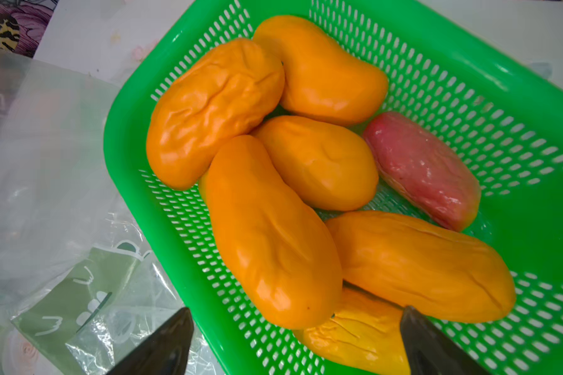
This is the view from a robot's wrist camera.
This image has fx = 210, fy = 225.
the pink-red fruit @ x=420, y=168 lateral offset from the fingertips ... Right 10.7 centimeters.
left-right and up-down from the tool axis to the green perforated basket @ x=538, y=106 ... Right 14.7 centimeters / up 7.6 centimeters.
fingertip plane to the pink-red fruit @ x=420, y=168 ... 11.2 centimeters.
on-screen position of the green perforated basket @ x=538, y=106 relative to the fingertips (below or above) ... Above.
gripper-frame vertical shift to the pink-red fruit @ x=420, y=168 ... Up 2.6 centimeters.
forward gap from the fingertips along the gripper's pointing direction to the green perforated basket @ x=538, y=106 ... 7.7 centimeters.
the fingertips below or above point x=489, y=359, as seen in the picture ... Above.
